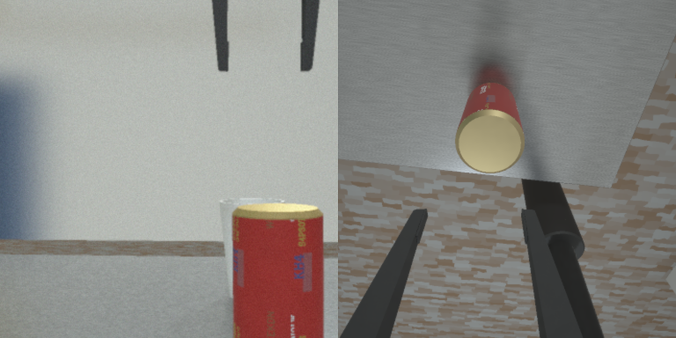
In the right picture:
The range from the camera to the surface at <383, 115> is 34.3 cm.
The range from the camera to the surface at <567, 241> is 44.8 cm.
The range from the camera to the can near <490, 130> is 23.1 cm.
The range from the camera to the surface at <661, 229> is 146.4 cm.
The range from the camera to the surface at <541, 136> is 36.9 cm.
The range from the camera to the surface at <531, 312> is 182.6 cm.
